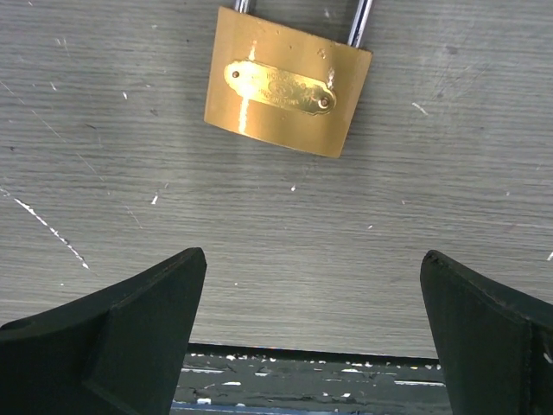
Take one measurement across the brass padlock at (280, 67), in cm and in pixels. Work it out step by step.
Physical size ≈ 6.5 cm
Edge pixels: (213, 58), (364, 80)
Size in pixels = √((364 - 213)² + (80 - 58)²) = 153 px
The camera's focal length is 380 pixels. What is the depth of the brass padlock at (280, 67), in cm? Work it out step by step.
Distance = focal length · physical size / size in pixels = 380 · 6.5 / 153 = 16.1 cm
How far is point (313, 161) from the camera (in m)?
0.20
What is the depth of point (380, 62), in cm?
17.1
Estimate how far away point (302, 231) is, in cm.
21.7
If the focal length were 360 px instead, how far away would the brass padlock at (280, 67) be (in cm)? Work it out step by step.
Distance = focal length · physical size / size in pixels = 360 · 6.5 / 153 = 15.3 cm
